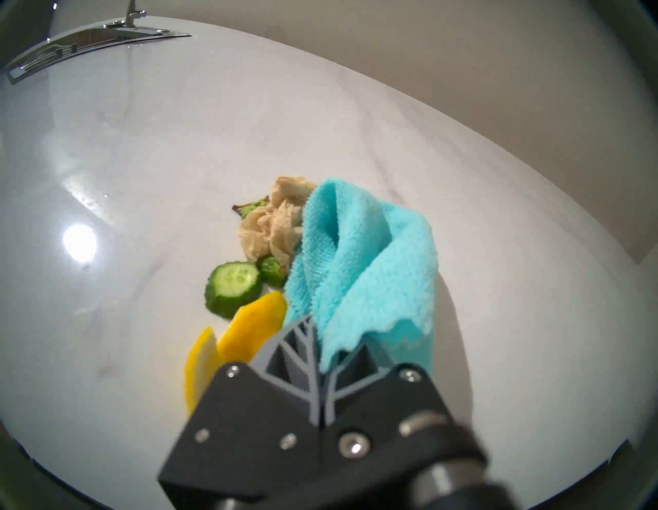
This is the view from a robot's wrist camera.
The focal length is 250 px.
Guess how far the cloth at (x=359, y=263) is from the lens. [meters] 0.10m
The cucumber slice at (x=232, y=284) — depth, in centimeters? 11cm
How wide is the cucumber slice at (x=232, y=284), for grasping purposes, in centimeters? 3cm
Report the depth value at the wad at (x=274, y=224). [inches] 5in
